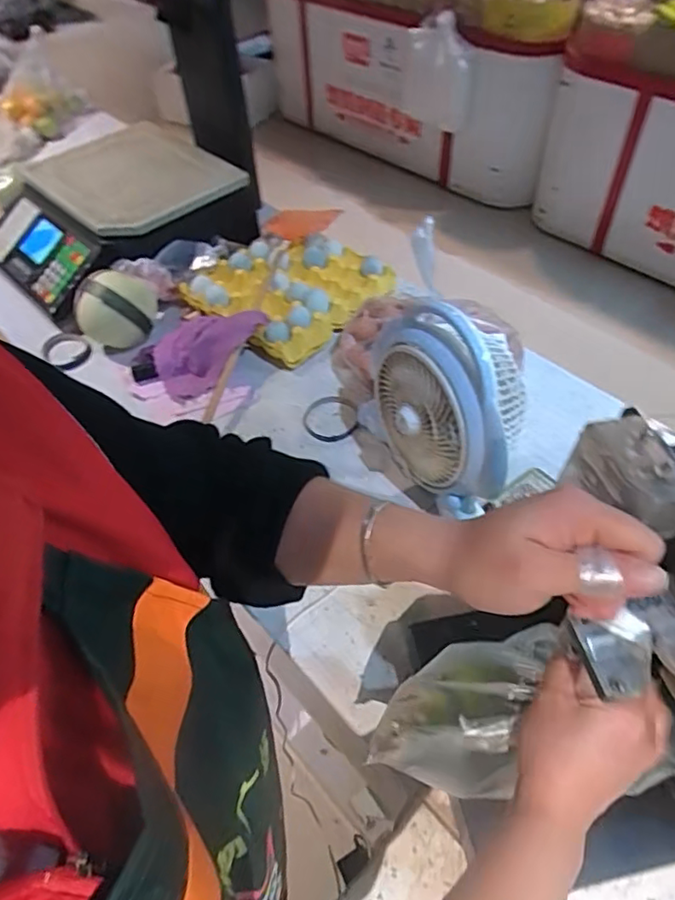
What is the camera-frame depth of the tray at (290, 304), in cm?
107.4
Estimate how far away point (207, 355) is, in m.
0.95
